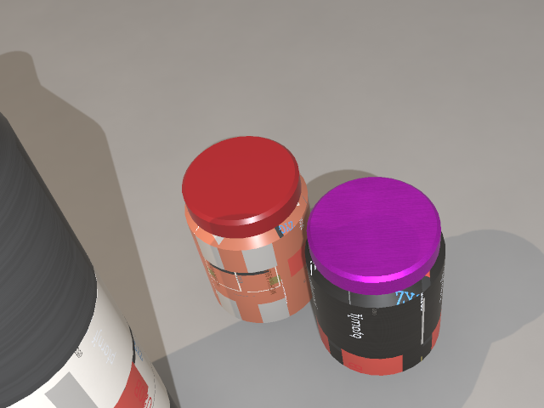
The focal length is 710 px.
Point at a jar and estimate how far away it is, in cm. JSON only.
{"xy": [376, 274], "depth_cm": 33.3}
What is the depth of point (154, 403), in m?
0.340
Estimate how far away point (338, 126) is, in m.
0.540
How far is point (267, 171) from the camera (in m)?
0.381
